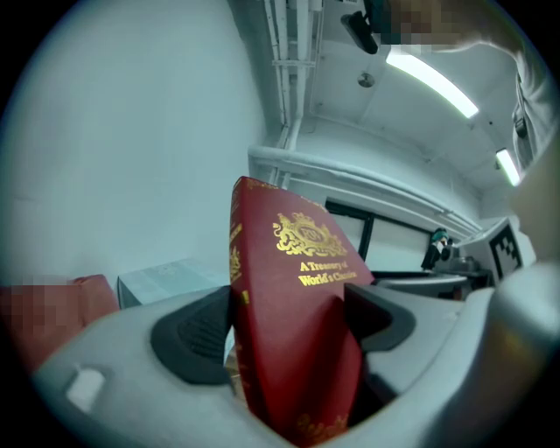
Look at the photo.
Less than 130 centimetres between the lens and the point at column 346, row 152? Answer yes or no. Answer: no
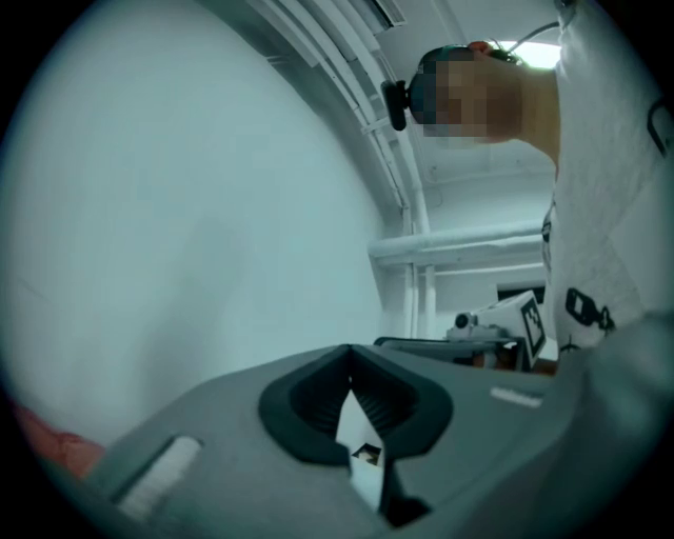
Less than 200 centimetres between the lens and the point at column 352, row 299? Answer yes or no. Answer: yes
